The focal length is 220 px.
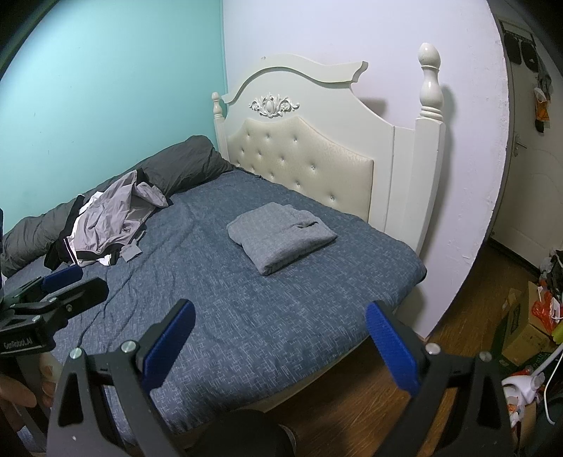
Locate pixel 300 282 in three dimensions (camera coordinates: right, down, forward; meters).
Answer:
(0.043, 0.088, 0.466)

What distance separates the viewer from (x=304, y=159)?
2.365 feet

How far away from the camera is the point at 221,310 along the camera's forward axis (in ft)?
1.412

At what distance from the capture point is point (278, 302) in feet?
1.411

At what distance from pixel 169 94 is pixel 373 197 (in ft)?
4.149

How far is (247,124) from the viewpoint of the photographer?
36.07 inches

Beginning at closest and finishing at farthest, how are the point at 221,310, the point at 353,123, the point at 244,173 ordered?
the point at 221,310 → the point at 353,123 → the point at 244,173

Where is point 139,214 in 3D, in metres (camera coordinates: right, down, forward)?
(-0.638, -0.125, 0.824)

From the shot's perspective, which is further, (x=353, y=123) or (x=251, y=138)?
(x=251, y=138)

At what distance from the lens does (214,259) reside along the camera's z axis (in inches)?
22.99

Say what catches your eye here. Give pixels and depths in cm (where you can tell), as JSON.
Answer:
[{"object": "cardboard box", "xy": [524, 327]}, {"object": "wooden floor", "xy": [454, 333], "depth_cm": 67.2}]

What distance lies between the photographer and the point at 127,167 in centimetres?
104.8

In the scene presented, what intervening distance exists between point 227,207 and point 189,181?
0.363m

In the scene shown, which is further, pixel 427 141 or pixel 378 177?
pixel 378 177

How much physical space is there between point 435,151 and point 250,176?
84.4 centimetres

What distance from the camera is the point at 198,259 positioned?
59.1 cm

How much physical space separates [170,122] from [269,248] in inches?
44.39

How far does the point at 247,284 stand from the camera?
48.6cm
